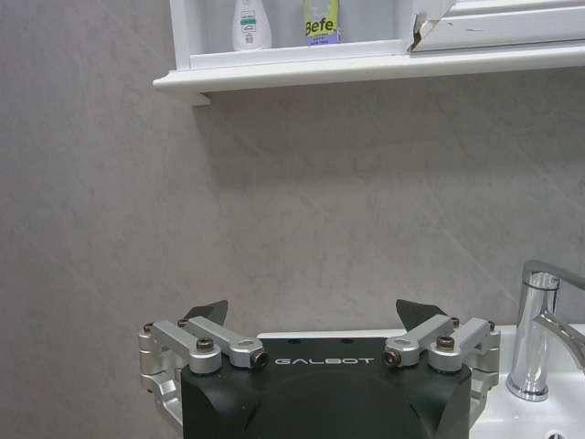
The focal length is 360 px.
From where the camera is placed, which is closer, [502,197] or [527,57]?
[527,57]

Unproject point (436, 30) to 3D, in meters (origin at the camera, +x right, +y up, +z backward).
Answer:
(0.109, 0.148, -0.271)

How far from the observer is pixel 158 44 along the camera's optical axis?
36.4cm

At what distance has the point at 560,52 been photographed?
0.27m

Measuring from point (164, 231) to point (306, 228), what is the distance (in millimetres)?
158

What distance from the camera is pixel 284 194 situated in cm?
38.1

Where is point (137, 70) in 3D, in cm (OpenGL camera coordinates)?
(-16.2, 15.9, -37.0)

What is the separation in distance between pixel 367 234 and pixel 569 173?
0.21m

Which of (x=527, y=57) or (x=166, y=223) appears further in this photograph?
(x=166, y=223)

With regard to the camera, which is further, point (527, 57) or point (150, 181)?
point (150, 181)

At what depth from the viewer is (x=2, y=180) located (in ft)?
1.51

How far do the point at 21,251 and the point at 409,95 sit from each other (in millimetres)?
463

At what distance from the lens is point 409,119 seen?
1.185ft

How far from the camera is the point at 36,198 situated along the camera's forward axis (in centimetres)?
40.0

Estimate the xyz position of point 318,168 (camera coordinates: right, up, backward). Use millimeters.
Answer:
(26, 58, -375)

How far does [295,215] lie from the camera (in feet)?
1.26

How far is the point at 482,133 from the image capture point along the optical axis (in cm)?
36.0

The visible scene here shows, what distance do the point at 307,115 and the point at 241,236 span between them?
0.14 metres

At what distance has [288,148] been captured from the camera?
0.37m

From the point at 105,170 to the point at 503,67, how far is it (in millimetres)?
387

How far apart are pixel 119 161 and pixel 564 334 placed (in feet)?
1.47
